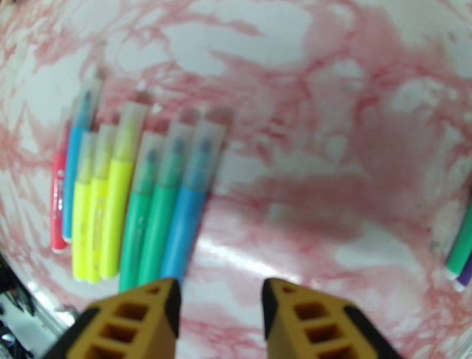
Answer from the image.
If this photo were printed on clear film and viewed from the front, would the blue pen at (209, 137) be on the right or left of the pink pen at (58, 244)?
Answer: Right
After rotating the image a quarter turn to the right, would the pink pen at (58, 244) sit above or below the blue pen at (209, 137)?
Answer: Above
